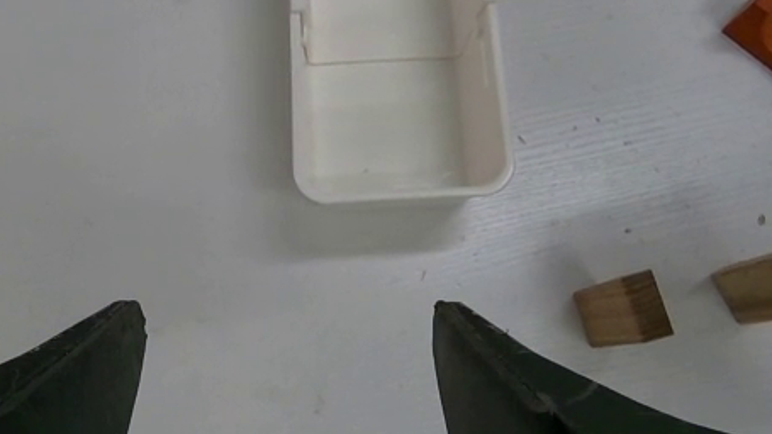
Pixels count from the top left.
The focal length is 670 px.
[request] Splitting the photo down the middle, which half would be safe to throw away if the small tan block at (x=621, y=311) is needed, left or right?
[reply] Left.
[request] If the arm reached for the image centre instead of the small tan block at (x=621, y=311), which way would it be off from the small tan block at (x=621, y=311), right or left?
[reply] Left.
